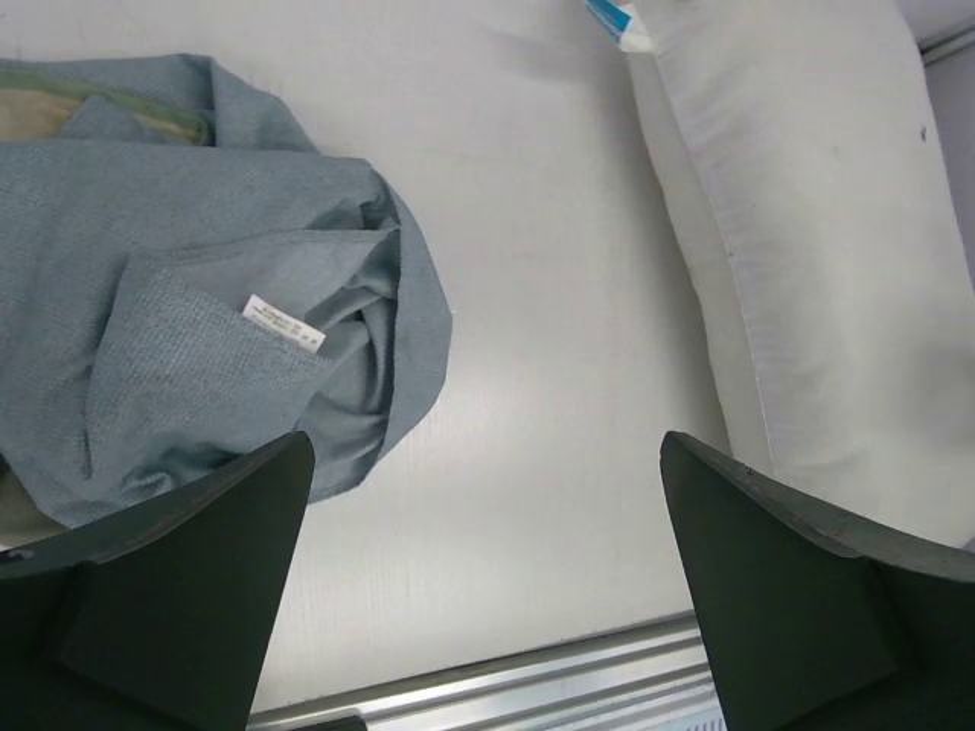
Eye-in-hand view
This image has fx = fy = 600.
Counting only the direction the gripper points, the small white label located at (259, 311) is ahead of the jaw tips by 15.5 cm.
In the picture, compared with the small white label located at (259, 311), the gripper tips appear lower.
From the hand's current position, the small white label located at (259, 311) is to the left.
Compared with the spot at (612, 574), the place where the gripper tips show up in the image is higher.
